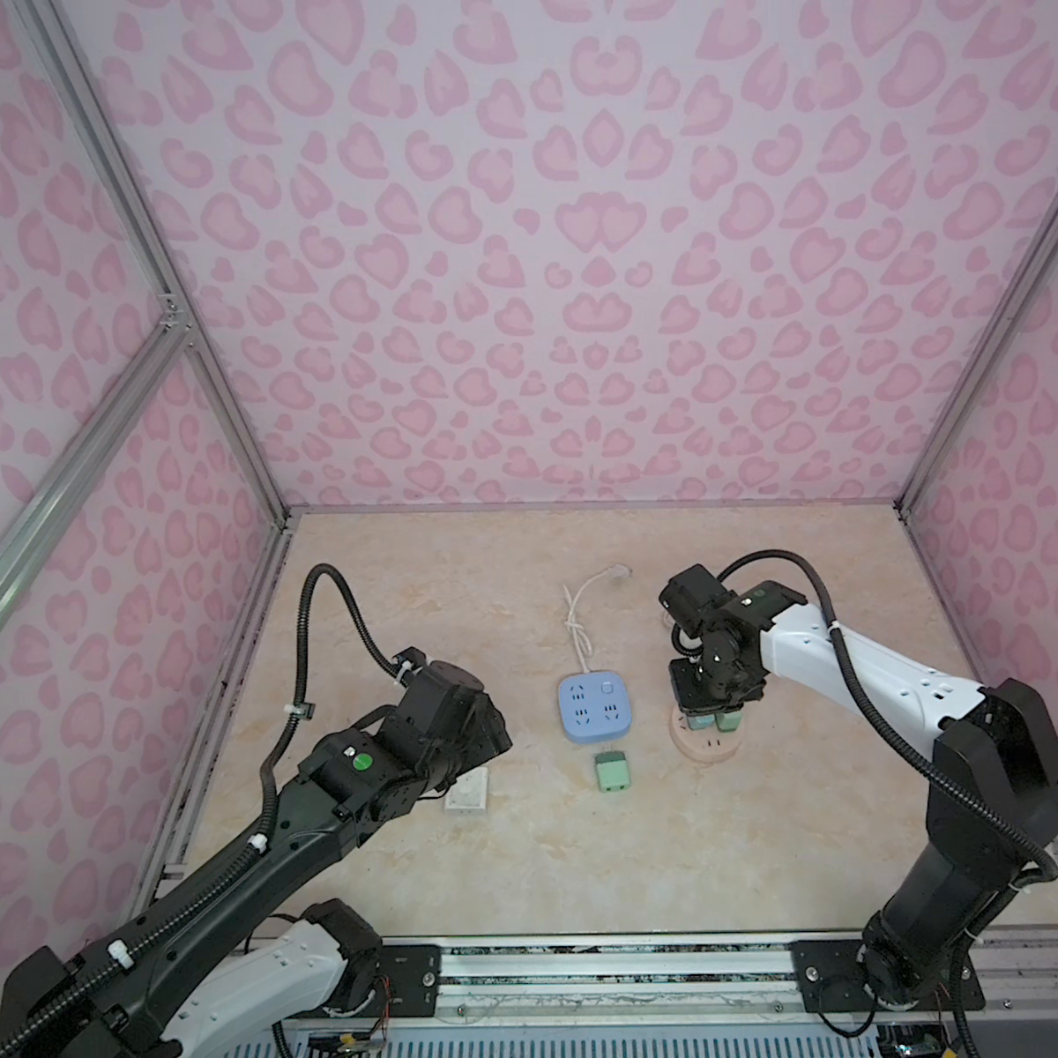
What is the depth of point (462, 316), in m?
0.983
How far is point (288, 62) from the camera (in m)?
0.751
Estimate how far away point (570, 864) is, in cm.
83.4
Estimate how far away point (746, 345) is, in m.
1.023
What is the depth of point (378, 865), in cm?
83.5
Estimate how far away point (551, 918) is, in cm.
79.7
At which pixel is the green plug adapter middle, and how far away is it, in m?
(613, 775), 0.889 m
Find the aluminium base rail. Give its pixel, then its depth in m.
(743, 979), 0.764 m
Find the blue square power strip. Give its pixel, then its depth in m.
(594, 705), 0.940 m
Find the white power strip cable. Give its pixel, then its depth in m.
(621, 571), 1.113 m
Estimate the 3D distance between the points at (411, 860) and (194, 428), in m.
0.716
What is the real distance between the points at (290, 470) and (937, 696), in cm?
107.8
